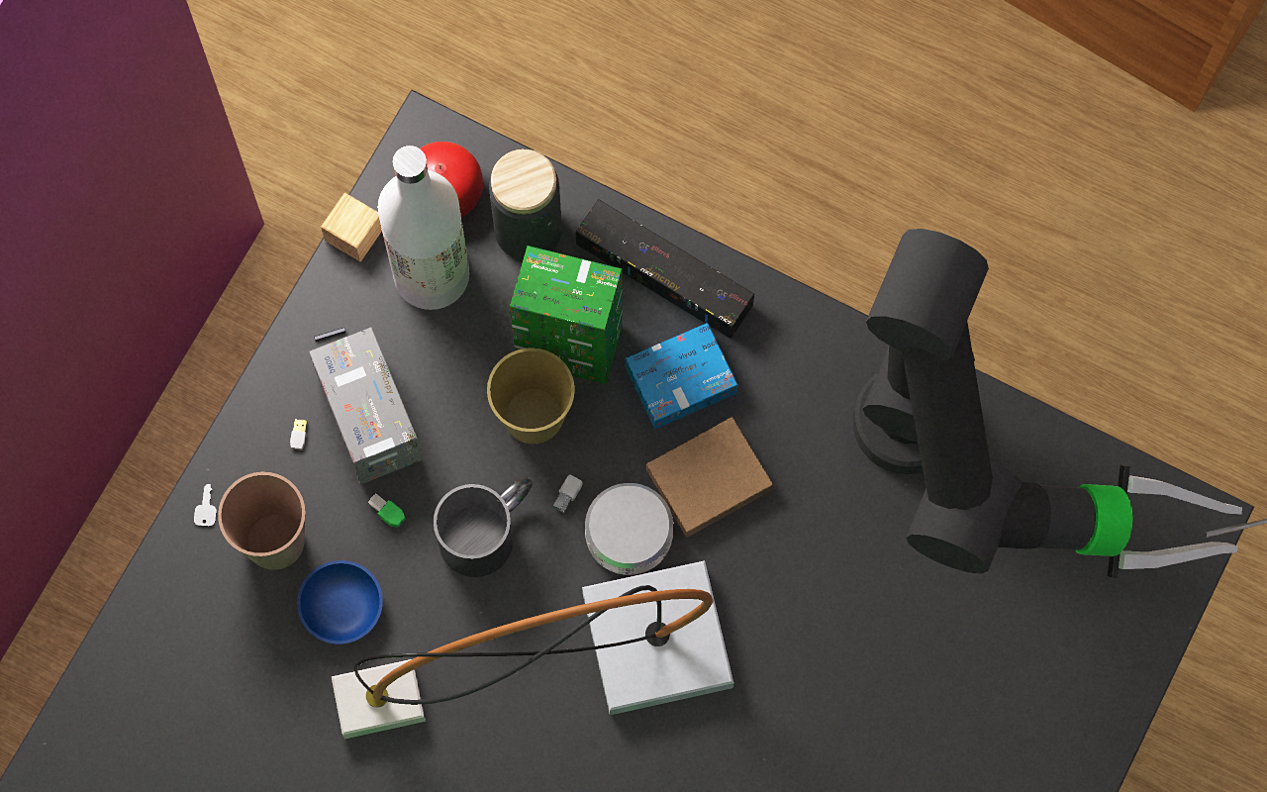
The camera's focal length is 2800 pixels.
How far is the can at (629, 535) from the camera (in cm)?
270.8
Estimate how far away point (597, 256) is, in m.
2.795
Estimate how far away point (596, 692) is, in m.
2.668
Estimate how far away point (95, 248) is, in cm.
308.4
